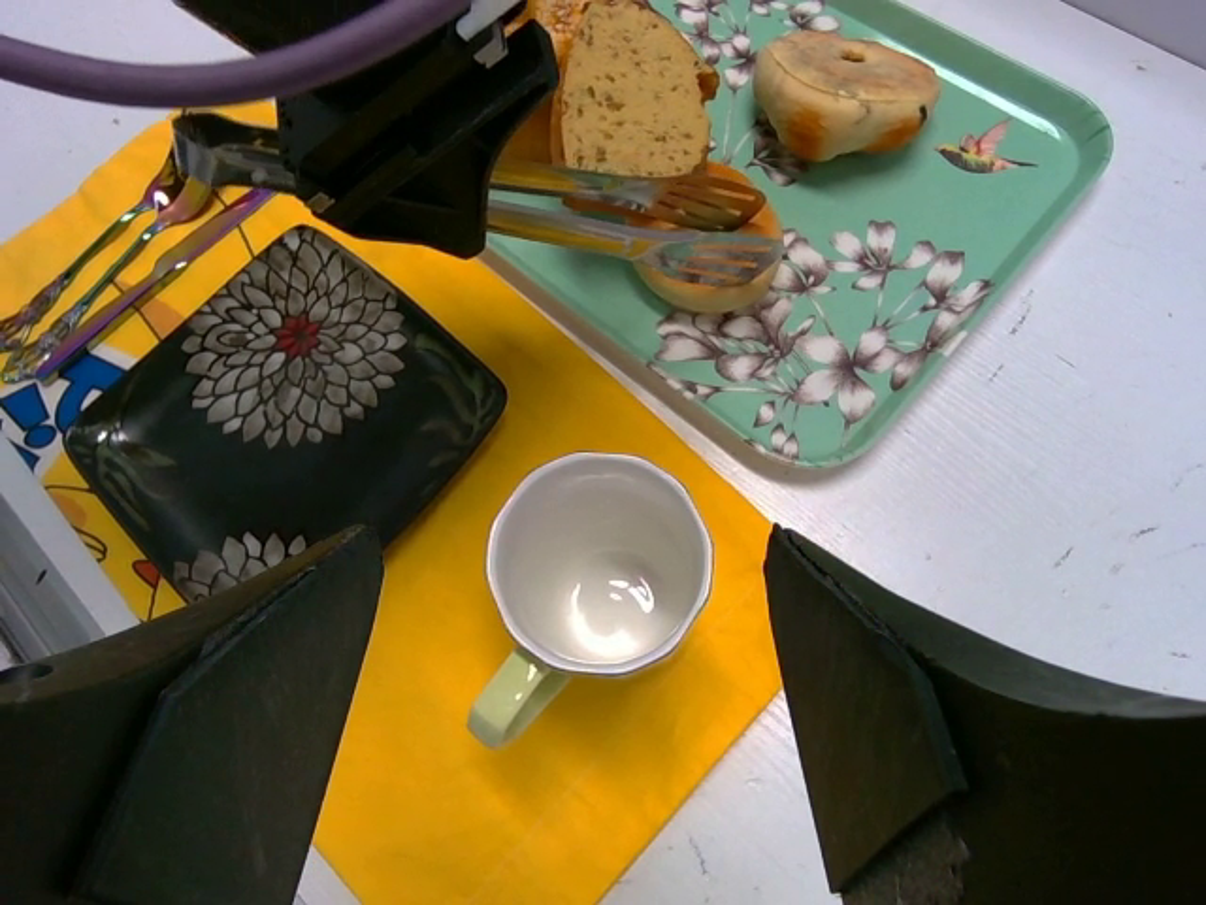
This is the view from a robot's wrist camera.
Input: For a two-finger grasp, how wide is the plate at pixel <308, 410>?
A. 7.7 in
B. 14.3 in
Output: A
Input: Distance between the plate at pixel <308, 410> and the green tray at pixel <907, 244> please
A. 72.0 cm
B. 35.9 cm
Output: B
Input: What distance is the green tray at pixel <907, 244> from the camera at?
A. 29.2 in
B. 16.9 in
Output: B
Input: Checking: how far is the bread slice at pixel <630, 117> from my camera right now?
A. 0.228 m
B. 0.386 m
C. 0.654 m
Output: B
